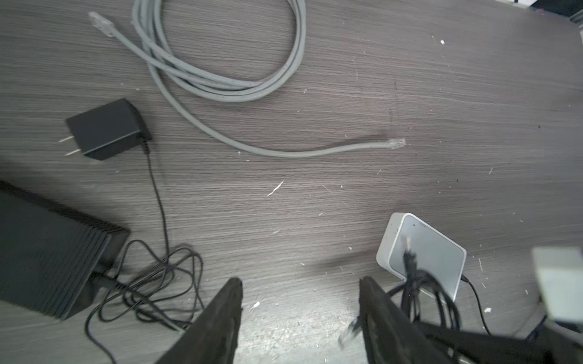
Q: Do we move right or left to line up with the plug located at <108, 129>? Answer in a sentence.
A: Compared with the jaws, the plug located at <108, 129> is off to the left.
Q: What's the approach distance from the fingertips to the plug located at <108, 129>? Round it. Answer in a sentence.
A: For the fingertips to be even with the plug located at <108, 129>, the arm must advance 0.12 metres.
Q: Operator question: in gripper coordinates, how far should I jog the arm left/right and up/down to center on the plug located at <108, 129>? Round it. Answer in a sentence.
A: In the tool frame, pointing the fingers straight at the plug located at <108, 129> calls for a shift of 0.17 metres to the left and 0.04 metres up.
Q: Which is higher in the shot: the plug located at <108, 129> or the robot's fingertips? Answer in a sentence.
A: In the shot, the plug located at <108, 129> appears higher than the robot's fingertips.
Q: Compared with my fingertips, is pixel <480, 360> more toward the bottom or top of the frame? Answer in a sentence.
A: Pixel <480, 360> is nearer the bottom of the frame than the fingertips.
